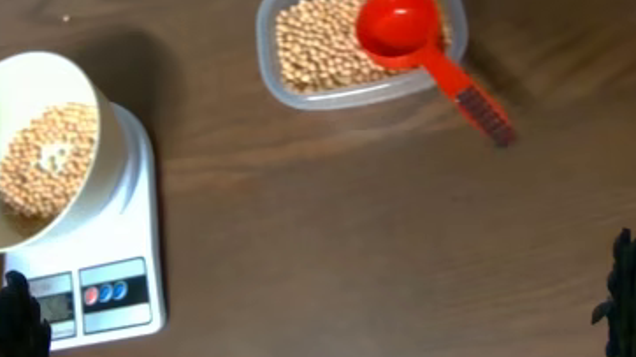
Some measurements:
the scoop located at (399, 18) sideways correction - 2.8 inches right
forward reach from the jaw tips to the scoop located at (399, 18) - 14.6 inches
